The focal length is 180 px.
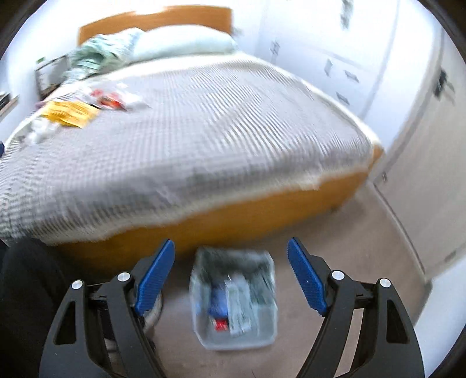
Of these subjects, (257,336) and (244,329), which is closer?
(257,336)

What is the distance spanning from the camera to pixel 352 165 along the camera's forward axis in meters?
0.479

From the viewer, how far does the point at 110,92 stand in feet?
1.266

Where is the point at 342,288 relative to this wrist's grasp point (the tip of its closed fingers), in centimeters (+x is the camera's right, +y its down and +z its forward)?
(4.8, 0.6, -6.8)

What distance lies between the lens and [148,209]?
29.7cm

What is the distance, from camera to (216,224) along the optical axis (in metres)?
0.457

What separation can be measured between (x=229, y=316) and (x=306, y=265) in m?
0.470

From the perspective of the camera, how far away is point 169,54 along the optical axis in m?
1.007

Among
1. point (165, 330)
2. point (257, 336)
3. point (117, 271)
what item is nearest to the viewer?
point (257, 336)

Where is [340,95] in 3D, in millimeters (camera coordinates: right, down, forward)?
(834, -751, 1051)

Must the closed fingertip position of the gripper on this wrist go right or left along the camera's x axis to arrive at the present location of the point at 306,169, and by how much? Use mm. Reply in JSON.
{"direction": "right", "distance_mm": 173}

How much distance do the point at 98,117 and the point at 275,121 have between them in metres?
0.476

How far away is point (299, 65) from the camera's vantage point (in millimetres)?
1303

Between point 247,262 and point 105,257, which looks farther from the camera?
point 247,262

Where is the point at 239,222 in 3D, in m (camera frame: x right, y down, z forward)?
(0.021, 0.084, 0.504)

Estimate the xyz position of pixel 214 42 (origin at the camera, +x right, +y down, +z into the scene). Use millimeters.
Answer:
(-141, -1211, 1055)

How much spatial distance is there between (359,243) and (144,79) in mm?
1292

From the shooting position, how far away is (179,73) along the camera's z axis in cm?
66.4

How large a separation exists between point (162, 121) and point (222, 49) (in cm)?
129.8

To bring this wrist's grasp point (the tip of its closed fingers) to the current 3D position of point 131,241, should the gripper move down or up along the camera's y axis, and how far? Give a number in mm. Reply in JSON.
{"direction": "down", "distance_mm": 79}

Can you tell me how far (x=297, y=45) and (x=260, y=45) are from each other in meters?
0.721

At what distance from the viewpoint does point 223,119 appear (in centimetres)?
38.6

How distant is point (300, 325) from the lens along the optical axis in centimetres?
49.3

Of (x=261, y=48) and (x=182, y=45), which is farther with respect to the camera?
(x=261, y=48)

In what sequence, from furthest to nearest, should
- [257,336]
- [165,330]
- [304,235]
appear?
[304,235] → [165,330] → [257,336]

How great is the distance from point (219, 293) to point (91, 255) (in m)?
0.393

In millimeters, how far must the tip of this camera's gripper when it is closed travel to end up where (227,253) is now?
389
